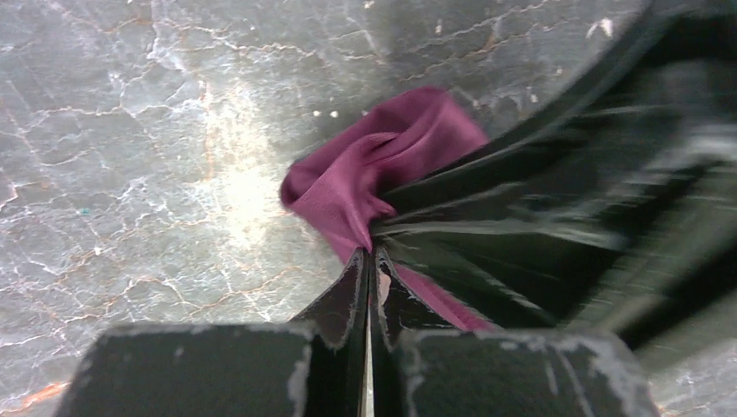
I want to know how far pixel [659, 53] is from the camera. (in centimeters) 8.5 centimeters
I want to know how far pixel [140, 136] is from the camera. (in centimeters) 15.3 centimeters
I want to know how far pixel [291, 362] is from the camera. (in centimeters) 3.2 centimeters
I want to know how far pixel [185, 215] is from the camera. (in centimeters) 16.6 centimeters
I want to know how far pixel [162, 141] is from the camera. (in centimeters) 15.5 centimeters
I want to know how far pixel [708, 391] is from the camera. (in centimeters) 24.3 centimeters
